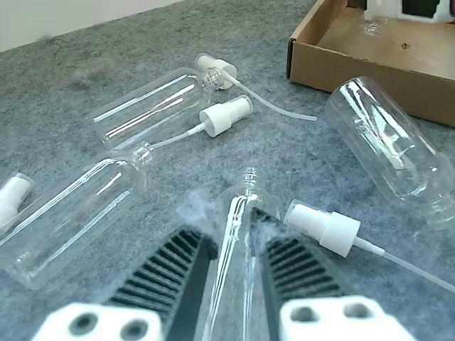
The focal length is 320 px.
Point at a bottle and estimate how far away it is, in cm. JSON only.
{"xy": [413, 174], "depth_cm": 19.7}
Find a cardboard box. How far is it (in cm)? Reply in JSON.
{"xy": [409, 58], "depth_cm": 29.6}
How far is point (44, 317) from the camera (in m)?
0.19
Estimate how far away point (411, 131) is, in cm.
20.5
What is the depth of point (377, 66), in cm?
23.8
